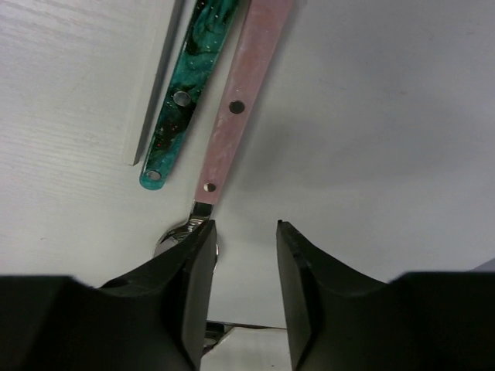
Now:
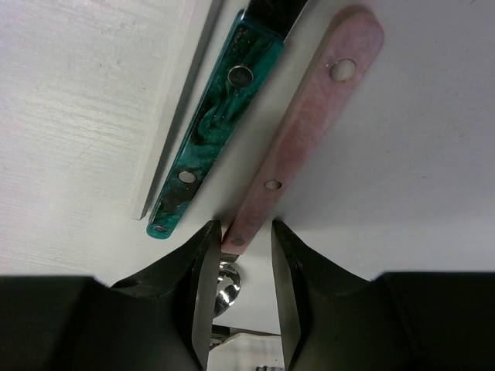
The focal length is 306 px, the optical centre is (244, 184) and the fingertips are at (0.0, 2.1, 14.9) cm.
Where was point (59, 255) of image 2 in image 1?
[45, 234]
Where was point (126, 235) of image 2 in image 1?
[118, 190]
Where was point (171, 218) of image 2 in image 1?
[165, 158]
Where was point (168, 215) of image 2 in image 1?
[163, 154]
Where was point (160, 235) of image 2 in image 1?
[154, 184]
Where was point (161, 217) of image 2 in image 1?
[155, 158]
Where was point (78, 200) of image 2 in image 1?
[70, 148]
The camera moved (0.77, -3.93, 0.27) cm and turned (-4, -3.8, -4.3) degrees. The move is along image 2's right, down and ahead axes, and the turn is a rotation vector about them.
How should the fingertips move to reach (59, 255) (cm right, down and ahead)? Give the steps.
In image 1: (45, 234)
Lens distortion: small
Corrected for the turn = (45, 234) rotated by (4, 3.8, 4.3) degrees = (72, 197)
Disparity in y = 197 - 255 = -58 px
Pixels from centre = 197 - 184 = 13 px
Depth = (focal length * move down - pixels from centre * move ahead) / disparity = (306 * (-3.93) - 13 * 0.27) / (-58) = (-1202.58 - 3.51) / (-58) = -1206.09 / (-58) = 20.8 cm
Right of the camera: about -12.8 cm
Down from the camera: about 4.9 cm
Offset = (right, down, depth) - fingertips = (-12.8, 4.9, 20.8) - (0.0, 2.1, 14.9) = (-12.8, 2.8, 5.9) cm
Between the fingers? no
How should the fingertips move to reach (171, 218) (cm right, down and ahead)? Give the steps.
In image 1: (165, 158)
Lens distortion: small
Corrected for the turn = (165, 158) rotated by (4, 3.8, 4.3) degrees = (189, 132)
Disparity in y = 132 - 218 = -86 px
Pixels from centre = 132 - 184 = -52 px
Depth = (focal length * move down - pixels from centre * move ahead) / disparity = (306 * (-3.93) - (-52) * 0.27) / (-86) = (-1202.58 - (-14.04)) / (-86) = -1188.54 / (-86) = 13.8 cm
Right of the camera = (x - centre x) * depth / focal length = (171 - 244) * 13.8 / 306 = -3.3 cm
Down from the camera = (y - centre y) * depth / focal length = (218 - 184) * 13.8 / 306 = 1.5 cm
Offset = (right, down, depth) - fingertips = (-3.3, 1.5, 13.8) - (0.0, 2.1, 14.9) = (-3.3, -0.6, -1.1) cm
Between the fingers? maybe
